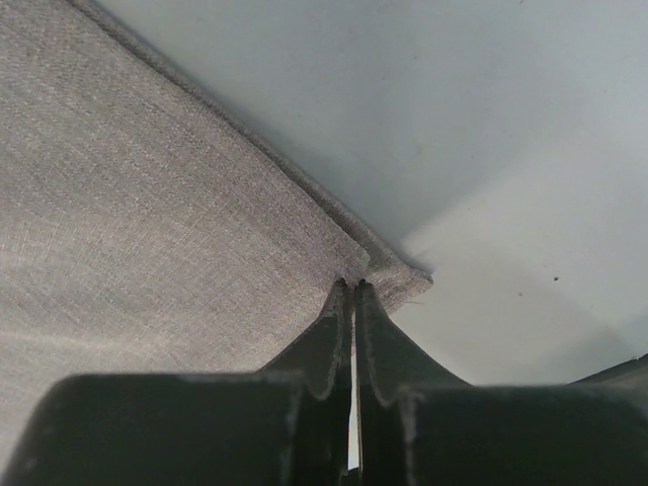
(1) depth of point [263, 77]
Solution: About 120 millimeters
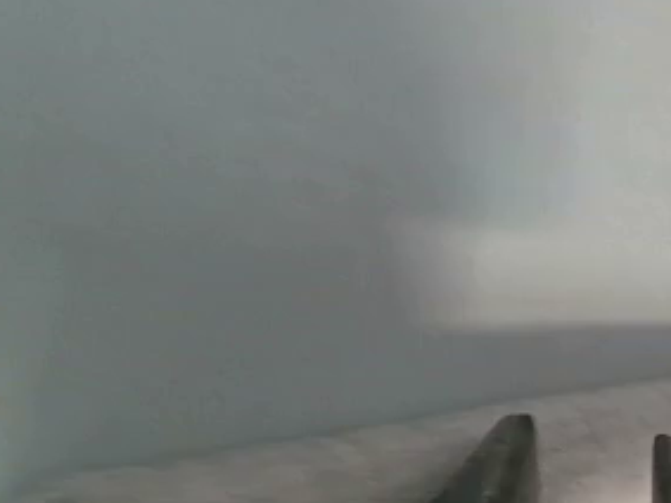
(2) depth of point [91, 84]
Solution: About 110 millimeters
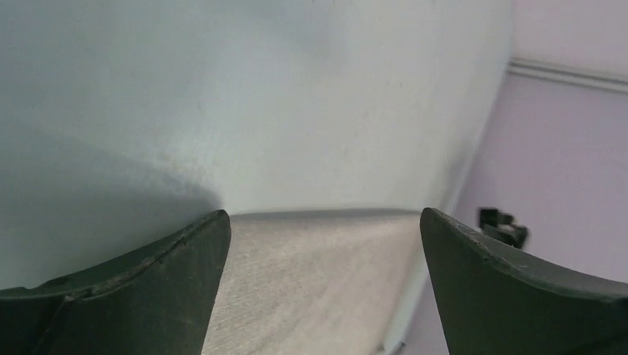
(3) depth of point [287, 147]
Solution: About 173 millimeters
